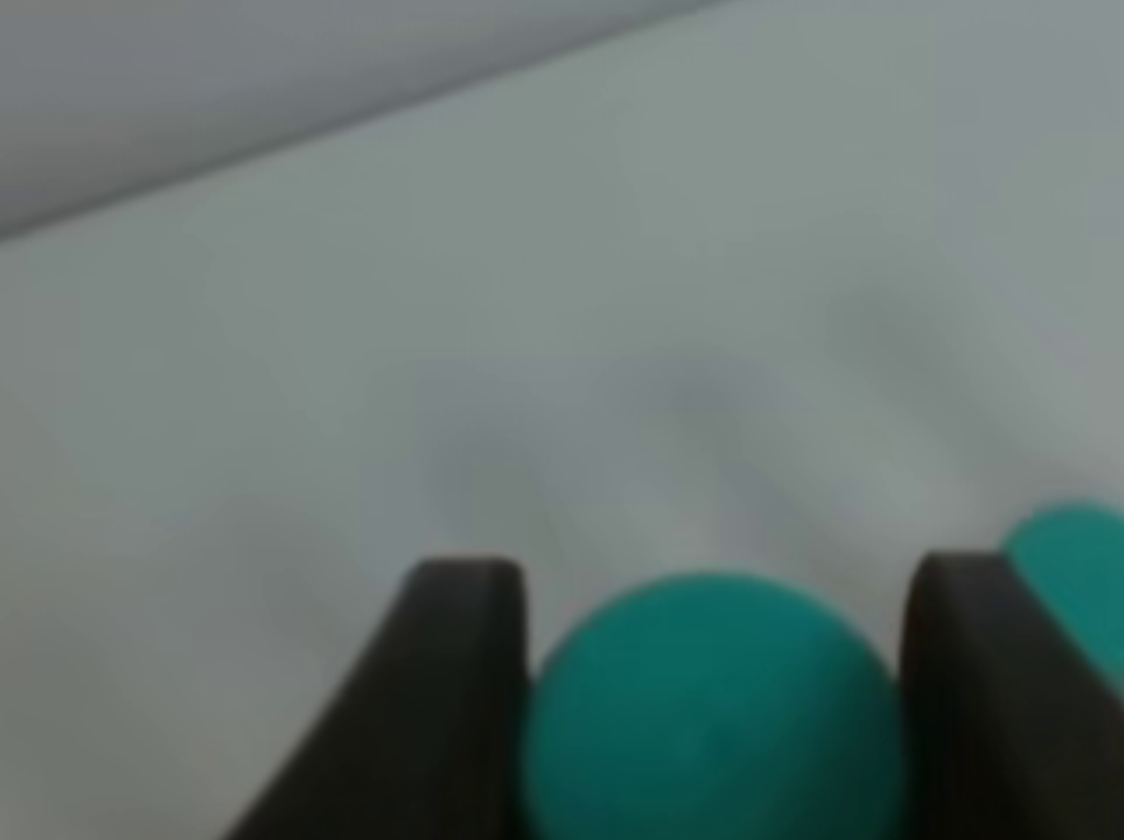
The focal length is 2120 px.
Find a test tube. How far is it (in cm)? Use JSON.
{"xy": [716, 733], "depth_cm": 10.3}
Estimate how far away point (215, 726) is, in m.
0.378
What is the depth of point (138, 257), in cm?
44.9
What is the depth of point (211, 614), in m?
0.393
